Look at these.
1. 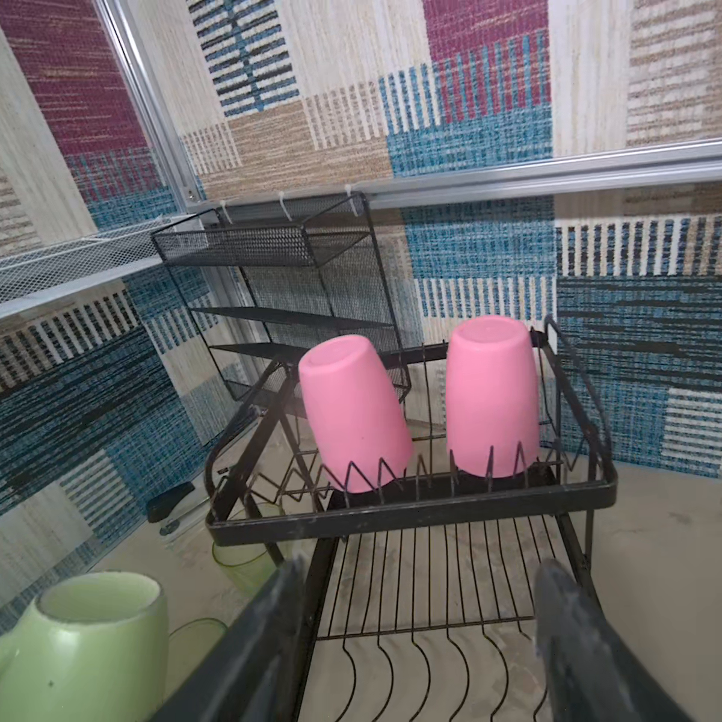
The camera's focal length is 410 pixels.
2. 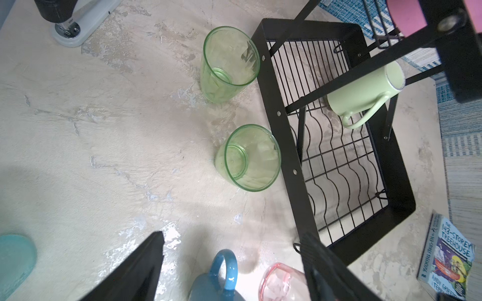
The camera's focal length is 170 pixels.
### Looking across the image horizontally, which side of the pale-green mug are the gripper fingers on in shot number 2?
Left

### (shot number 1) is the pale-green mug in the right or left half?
Left

